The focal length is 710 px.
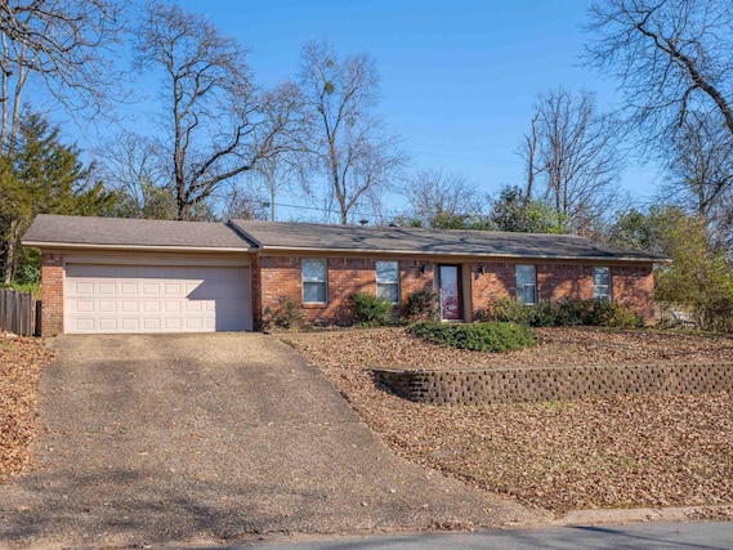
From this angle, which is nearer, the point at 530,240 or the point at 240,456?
the point at 240,456

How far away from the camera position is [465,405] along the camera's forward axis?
13125mm

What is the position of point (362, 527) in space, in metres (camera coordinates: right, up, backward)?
(-0.04, -2.53, -7.11)

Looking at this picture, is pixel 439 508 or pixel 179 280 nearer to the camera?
pixel 439 508

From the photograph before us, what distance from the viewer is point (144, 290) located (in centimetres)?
1925

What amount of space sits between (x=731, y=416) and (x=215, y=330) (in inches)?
511

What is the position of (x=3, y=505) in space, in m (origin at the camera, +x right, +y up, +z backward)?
(-3.58, -2.27, -6.97)

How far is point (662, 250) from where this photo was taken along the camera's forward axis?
32.7m

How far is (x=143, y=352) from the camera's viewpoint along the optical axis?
15.3 metres

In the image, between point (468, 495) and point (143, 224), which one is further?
point (143, 224)

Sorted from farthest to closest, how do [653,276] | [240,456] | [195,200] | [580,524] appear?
[195,200] → [653,276] → [240,456] → [580,524]

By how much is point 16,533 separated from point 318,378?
303 inches

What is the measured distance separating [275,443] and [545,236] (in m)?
20.4

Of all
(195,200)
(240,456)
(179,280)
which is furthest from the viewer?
(195,200)

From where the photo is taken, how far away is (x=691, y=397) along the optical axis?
1450 centimetres

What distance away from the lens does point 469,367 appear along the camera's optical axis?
14479 mm

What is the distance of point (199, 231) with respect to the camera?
21.4 metres

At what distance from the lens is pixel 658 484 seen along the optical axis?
29.7 feet

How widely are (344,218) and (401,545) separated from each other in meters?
34.8

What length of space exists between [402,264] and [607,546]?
15.8 metres

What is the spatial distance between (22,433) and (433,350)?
9256mm

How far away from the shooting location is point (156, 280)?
63.6ft

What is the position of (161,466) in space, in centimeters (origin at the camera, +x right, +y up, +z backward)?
(-253, -237, -874)
